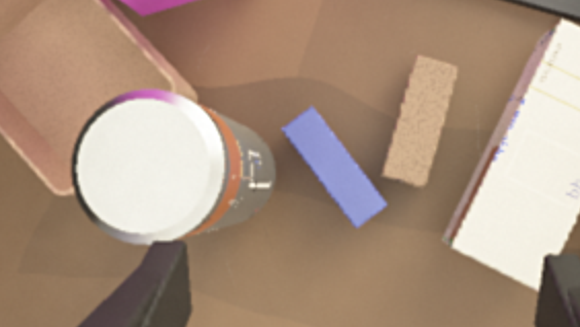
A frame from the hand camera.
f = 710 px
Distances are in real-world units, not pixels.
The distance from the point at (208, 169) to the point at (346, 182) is 12 centimeters.
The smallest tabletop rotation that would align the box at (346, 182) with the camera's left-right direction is 53°.
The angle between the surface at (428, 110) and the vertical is 90°.
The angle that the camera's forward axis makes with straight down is 7°.
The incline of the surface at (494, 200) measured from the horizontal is 0°.
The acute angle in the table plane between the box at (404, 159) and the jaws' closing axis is 75°.
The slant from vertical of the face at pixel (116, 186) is 90°.
